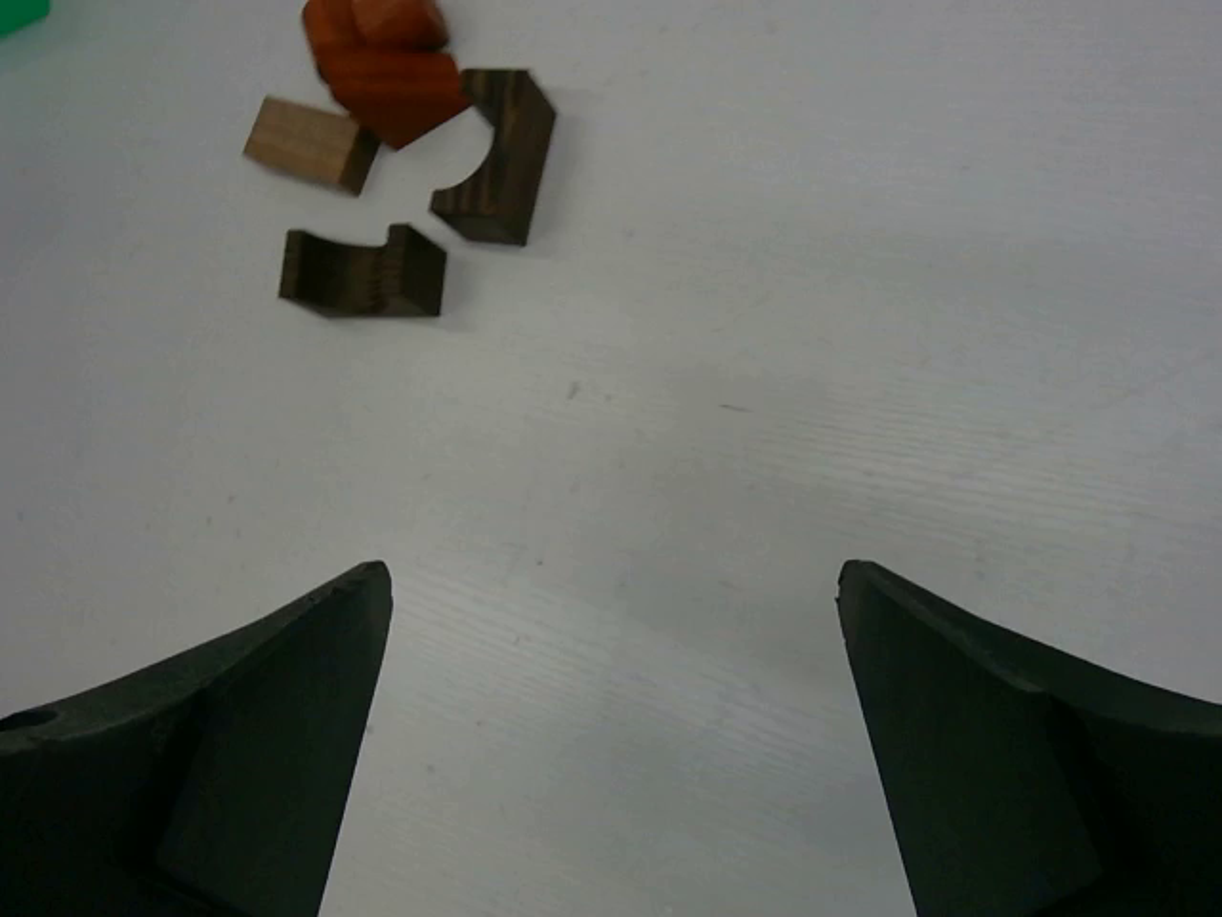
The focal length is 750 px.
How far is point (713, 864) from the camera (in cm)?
25.3
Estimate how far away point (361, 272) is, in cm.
30.5
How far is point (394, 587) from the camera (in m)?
0.298
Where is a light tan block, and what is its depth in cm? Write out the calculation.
Position in the image: (310, 144)
Edges: (301, 181), (322, 111)
Size in pixels = sqrt((322 - 301)^2 + (181 - 111)^2) = 73 px
True size: about 3.1 cm
Distance = focal length * true size / size in pixels = 750 * 3.1 / 73 = 31.8 cm
